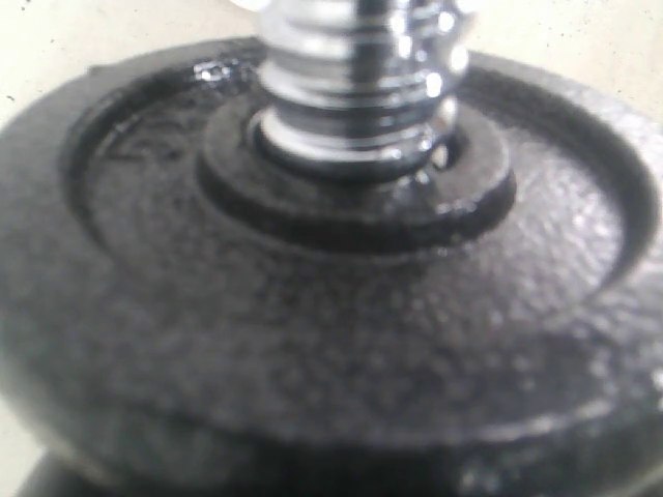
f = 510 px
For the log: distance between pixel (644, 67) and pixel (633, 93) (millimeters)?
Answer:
They're about 14 mm apart.
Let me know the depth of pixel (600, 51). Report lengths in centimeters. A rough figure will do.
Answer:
26 cm from the camera.
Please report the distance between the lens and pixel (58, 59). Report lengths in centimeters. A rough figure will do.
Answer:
Close to 31 cm.
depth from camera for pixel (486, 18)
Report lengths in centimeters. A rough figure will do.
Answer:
It's about 27 cm away.
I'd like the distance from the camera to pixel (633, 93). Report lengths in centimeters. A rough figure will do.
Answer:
Around 25 cm.
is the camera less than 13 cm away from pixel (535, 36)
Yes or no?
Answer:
No.
